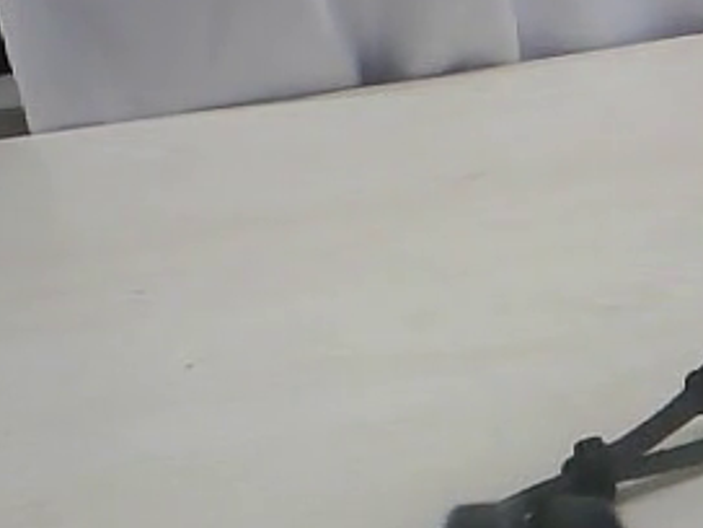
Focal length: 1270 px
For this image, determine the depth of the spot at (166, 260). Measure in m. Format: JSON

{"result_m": 0.560}

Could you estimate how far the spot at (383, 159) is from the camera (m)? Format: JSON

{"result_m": 0.607}

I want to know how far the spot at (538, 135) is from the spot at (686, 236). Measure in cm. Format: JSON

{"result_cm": 12.0}

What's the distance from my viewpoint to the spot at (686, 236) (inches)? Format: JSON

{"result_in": 19.7}

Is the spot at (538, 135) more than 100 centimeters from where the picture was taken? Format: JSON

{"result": false}

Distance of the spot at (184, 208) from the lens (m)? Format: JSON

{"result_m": 0.599}

